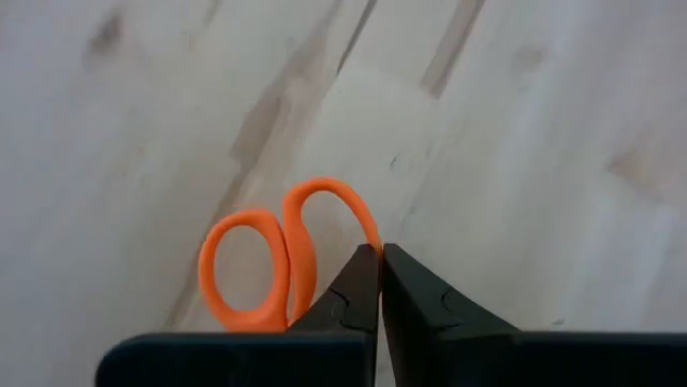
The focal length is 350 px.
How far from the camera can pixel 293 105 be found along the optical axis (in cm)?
13.5

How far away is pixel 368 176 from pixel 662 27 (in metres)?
0.152

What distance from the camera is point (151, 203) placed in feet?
0.392

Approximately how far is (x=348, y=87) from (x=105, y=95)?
87 mm

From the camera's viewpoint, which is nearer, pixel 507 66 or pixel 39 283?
pixel 39 283

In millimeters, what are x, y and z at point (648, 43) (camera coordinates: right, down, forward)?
(136, -69, 154)

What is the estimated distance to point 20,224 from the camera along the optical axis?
113 mm

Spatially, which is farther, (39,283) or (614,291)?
(614,291)

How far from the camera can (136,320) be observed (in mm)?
117

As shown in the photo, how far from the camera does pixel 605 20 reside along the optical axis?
0.153 m

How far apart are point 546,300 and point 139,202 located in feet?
0.519

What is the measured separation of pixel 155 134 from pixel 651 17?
0.216 m

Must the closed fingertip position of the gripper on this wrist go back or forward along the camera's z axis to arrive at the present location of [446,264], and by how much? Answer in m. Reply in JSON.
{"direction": "forward", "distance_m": 0.024}

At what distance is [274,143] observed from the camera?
133 mm

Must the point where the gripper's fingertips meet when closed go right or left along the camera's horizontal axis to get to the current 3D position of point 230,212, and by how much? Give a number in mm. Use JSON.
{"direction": "left", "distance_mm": 52}

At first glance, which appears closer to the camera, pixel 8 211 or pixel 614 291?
pixel 8 211

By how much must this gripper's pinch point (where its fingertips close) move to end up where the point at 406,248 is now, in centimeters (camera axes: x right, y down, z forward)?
(1.3, 0.1, 2.5)

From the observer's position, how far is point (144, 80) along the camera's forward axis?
12.1cm

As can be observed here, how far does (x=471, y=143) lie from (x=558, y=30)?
65 millimetres

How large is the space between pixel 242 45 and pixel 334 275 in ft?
0.304

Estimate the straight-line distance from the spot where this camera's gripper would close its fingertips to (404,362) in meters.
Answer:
0.038

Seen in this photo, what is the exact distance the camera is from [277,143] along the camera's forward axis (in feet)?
0.437

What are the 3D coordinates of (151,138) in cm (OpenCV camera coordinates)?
(-6.8, -2.1, 12.1)

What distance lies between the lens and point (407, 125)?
0.467 feet

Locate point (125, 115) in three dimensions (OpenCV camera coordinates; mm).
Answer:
(-77, -28, 120)
